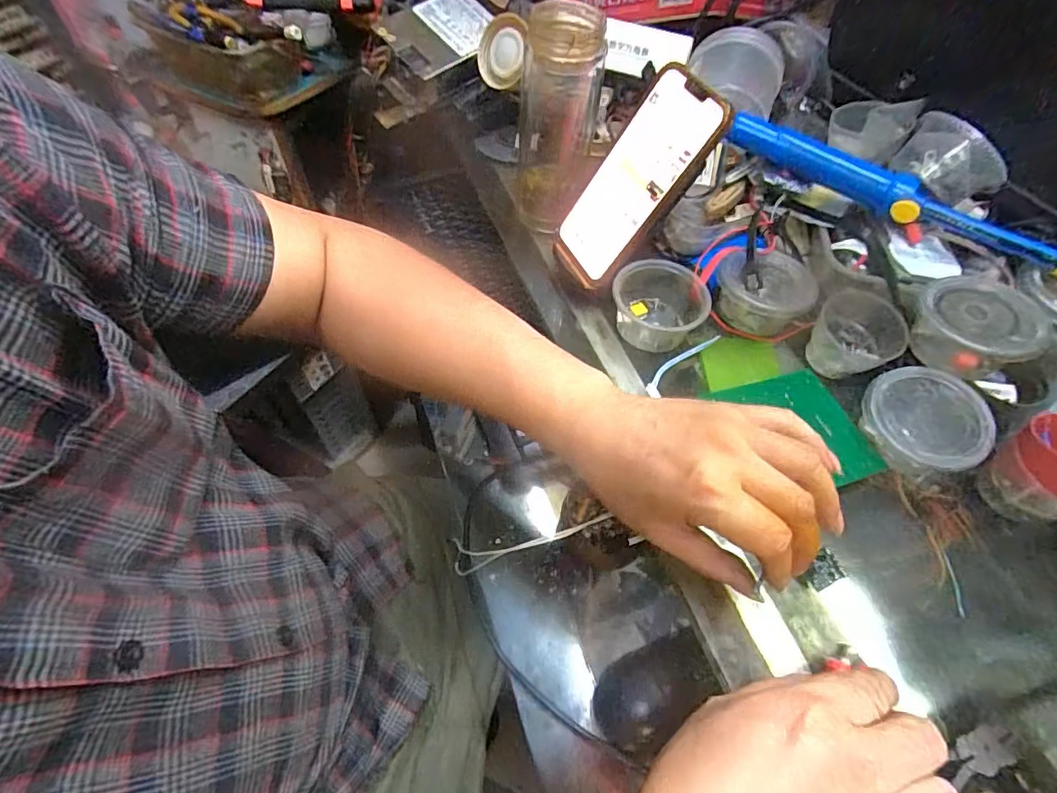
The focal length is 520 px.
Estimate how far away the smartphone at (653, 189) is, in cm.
41.8
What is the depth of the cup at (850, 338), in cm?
42.0
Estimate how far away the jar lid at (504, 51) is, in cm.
51.5
